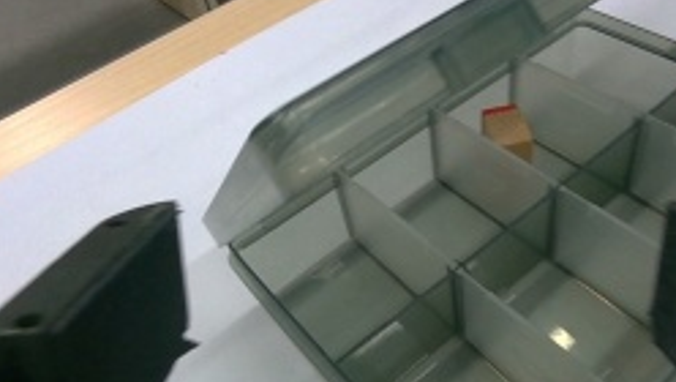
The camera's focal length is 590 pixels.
Along the viewing direction, how far away is the spot at (x=170, y=118)?
a: 48.7 centimeters
b: 33.8 centimeters
c: 23.4 centimeters
b: 33.8 centimeters
how much further back is the spot at (x=595, y=50) compared to the spot at (x=543, y=268)
a: 4.5 centimeters
b: 7.9 centimeters
a: 4.5 centimeters
What's the camera's distance to the spot at (x=42, y=17)?
a: 810.5 centimeters
b: 207.2 centimeters
c: 409.8 centimeters
b: 207.2 centimeters
what is distance between the spot at (x=505, y=266) and the spot at (x=4, y=17)
a: 236.1 centimeters
b: 138.6 centimeters
c: 47.8 centimeters
d: 81.4 centimeters
a: 236.1 centimeters
i need the depth for the spot at (x=505, y=266)
a: 20.2 centimeters
b: 10.3 centimeters
a: 20.2 centimeters
